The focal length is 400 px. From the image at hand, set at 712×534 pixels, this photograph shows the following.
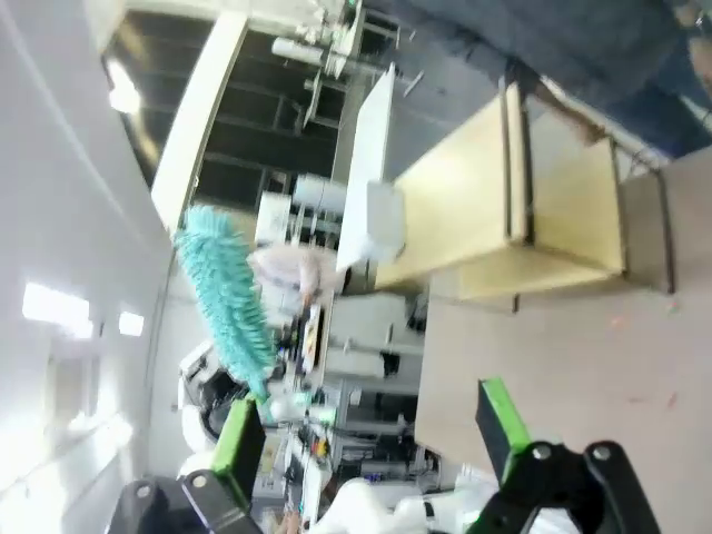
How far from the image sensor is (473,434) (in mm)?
885

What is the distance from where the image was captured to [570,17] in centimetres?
46.0

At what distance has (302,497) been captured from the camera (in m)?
2.363

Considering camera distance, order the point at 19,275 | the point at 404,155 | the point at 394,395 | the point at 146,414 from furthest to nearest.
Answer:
the point at 146,414, the point at 404,155, the point at 394,395, the point at 19,275

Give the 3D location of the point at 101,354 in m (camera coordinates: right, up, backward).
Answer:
(-2.344, -0.722, -3.104)

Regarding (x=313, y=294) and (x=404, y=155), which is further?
(x=404, y=155)

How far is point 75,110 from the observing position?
1.812 meters

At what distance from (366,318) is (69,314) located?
2.520 m

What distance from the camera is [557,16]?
1.535ft

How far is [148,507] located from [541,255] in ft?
1.965

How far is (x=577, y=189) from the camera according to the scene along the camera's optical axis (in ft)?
1.669

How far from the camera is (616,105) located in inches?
24.35

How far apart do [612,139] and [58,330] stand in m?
2.971

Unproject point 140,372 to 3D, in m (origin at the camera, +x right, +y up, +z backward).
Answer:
(-2.896, -1.291, -4.711)

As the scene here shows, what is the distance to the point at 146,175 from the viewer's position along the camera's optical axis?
5.615m

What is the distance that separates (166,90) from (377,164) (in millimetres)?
5768

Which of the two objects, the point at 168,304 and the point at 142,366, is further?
the point at 168,304

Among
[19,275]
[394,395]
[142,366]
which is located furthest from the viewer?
[142,366]

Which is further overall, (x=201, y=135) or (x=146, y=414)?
(x=201, y=135)

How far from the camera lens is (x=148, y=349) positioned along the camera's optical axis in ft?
16.802

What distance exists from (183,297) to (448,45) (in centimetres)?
592.7

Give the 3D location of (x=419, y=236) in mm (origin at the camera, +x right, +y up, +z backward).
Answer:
(94, 58, -584)

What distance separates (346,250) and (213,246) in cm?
174.1
